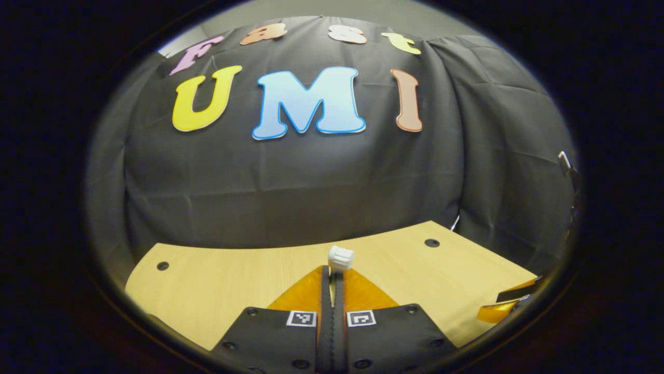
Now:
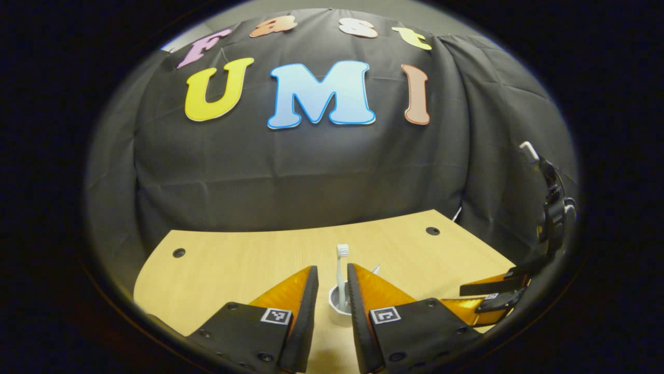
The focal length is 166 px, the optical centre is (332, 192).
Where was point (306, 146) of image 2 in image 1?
[292, 157]
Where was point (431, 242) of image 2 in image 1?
[432, 255]
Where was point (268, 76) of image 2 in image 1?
[255, 84]
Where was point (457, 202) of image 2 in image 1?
[454, 211]
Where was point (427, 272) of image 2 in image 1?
[430, 288]
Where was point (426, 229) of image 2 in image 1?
[425, 242]
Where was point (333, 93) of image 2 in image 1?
[320, 101]
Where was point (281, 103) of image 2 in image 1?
[267, 112]
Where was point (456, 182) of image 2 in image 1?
[452, 190]
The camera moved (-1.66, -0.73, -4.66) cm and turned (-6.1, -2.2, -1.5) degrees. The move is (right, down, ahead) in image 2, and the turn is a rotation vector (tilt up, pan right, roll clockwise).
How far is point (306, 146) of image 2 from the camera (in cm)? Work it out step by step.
Match in image 1: (292, 157)
Lens distortion: too large to triangulate
Estimated depth ≈ 60.9 cm
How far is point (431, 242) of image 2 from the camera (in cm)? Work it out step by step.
Match in image 1: (432, 255)
Lens distortion: too large to triangulate
Estimated depth ≈ 49.4 cm
